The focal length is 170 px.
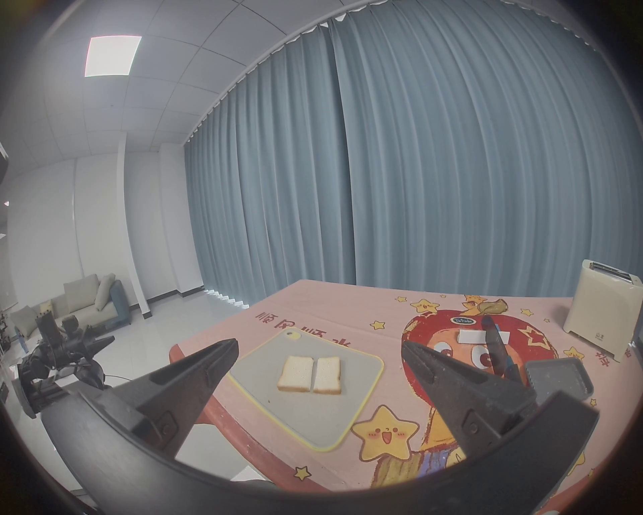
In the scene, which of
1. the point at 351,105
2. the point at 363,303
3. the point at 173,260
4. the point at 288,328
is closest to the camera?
the point at 288,328

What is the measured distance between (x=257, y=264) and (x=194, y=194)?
1.871m

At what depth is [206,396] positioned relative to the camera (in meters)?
0.058

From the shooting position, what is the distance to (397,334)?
1.180 ft

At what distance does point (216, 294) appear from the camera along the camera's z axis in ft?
8.893

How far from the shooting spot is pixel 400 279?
1.078 m

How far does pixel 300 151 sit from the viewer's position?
4.004ft

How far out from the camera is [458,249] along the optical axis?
0.826 meters

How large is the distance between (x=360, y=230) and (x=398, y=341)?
83.1cm

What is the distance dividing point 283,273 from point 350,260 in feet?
2.441

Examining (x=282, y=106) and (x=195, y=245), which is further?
(x=195, y=245)

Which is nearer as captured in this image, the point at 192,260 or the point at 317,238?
the point at 317,238

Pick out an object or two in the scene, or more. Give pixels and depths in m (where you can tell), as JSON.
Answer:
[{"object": "knife", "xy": [494, 346]}, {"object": "dark grey plate", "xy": [558, 378]}, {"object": "bread halves", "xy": [297, 374], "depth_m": 0.268}, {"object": "board", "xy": [262, 372], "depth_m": 0.285}]

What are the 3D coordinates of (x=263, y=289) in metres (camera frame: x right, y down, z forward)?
(-0.667, 0.358, 1.899)

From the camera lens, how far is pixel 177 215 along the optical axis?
8.226 feet

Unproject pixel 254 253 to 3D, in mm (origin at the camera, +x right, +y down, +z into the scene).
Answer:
(-737, -47, 1825)

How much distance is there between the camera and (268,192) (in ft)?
4.972

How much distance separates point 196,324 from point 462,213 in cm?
280.9
